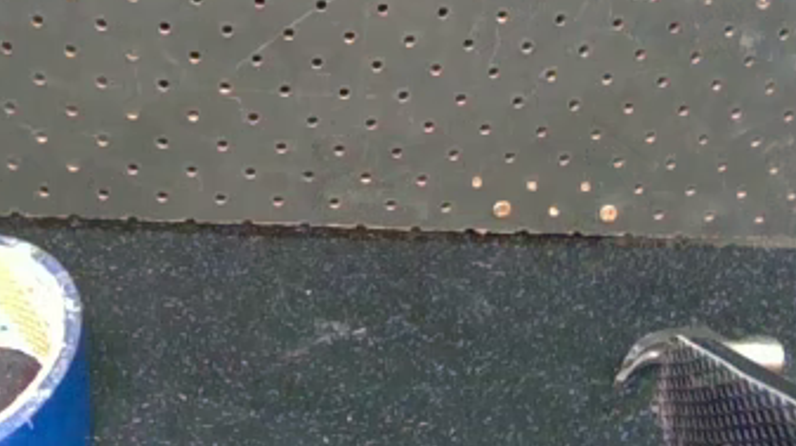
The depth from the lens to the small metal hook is 30.2 cm.
